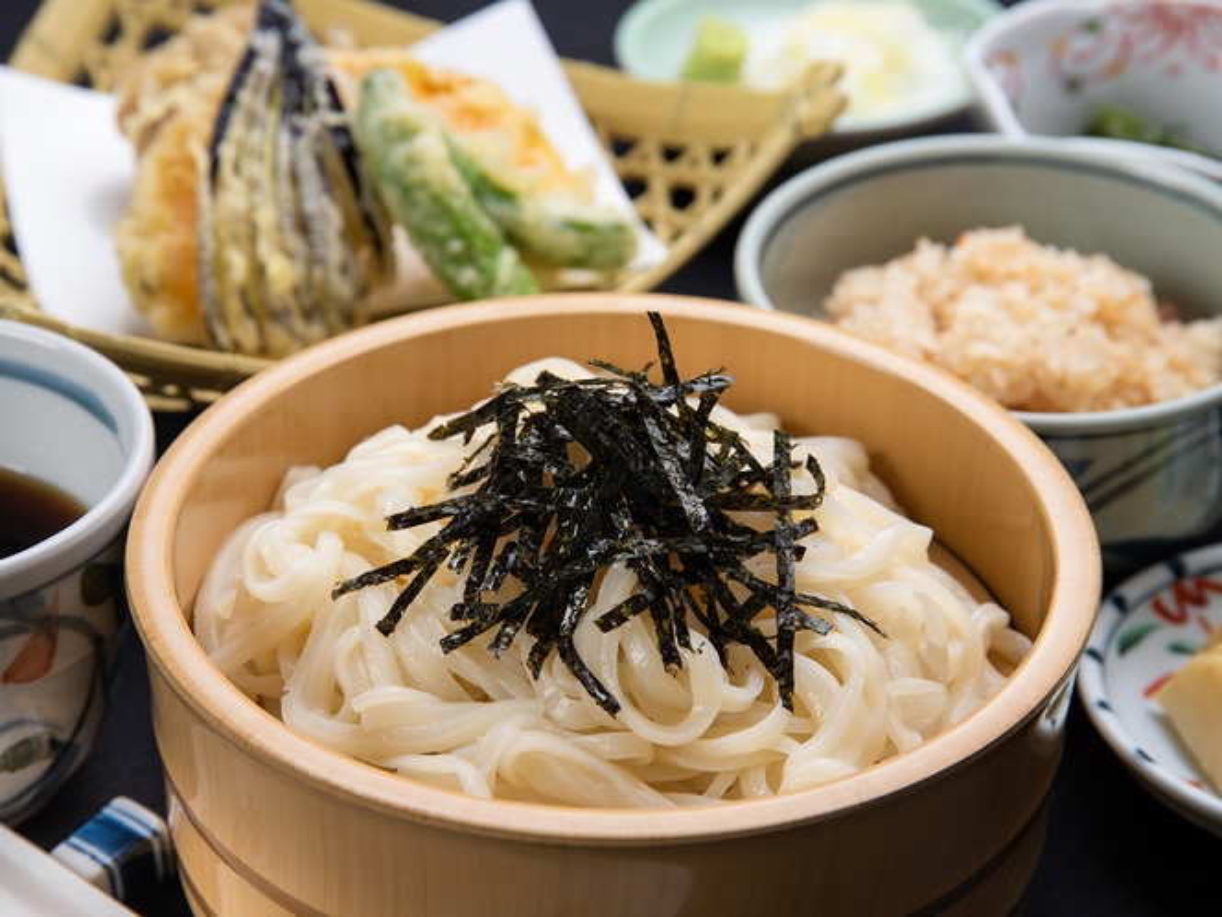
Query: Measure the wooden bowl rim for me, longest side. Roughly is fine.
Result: Best guess, 8 inches.
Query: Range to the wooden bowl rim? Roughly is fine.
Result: Around 15 inches.
